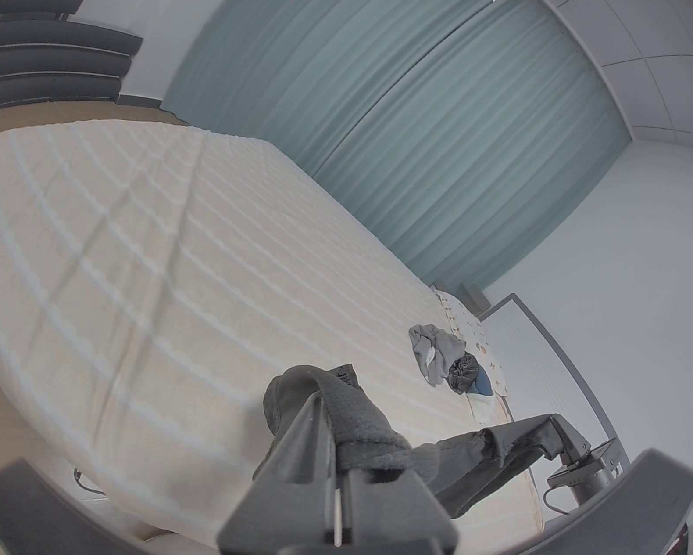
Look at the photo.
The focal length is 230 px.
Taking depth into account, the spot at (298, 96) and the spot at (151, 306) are 169.4 cm apart.
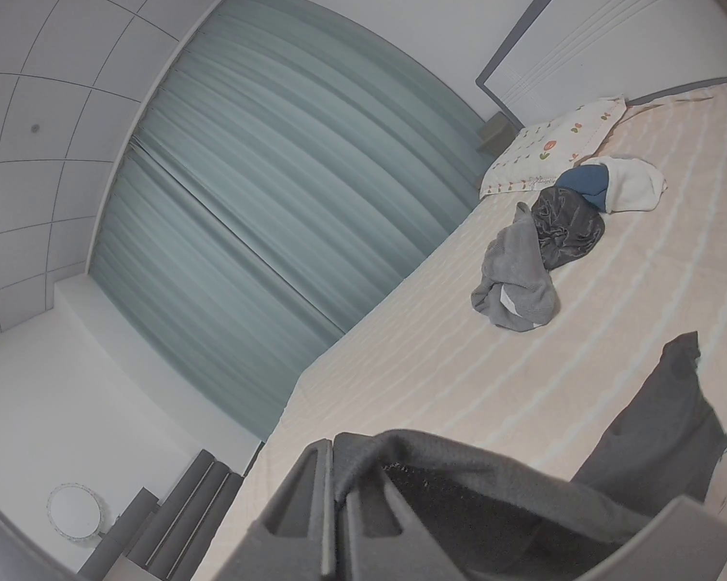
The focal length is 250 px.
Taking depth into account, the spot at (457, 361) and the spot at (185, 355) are 246.4 cm apart.
